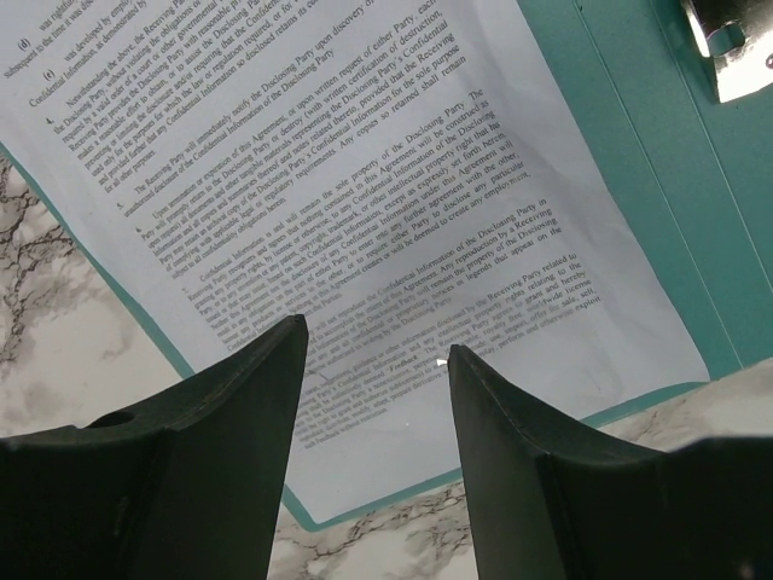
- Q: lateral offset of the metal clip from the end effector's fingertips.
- 126 mm to the right
